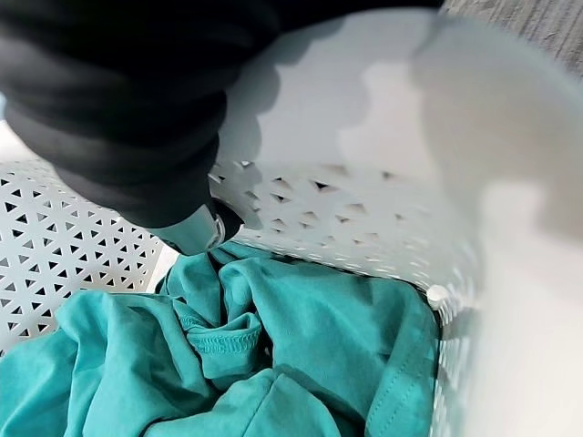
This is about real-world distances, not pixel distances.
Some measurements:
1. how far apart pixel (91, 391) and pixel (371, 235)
Measured point to point, pixel (91, 391) and pixel (371, 235) are 14.5 cm apart.
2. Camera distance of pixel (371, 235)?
In camera coordinates, pixel (371, 235) has a depth of 9.9 cm.
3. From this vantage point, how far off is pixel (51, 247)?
From where the picture was taken, pixel (51, 247) is about 21.8 cm away.
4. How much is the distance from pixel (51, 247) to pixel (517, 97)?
Pixel (51, 247) and pixel (517, 97) are 27.2 cm apart.
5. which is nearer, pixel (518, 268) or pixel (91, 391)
Between pixel (518, 268) and pixel (91, 391), the lens is nearest to pixel (518, 268).
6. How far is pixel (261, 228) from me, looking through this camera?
The depth of pixel (261, 228) is 13.0 cm.
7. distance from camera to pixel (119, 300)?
As far as I can tell, pixel (119, 300) is 15.7 cm from the camera.
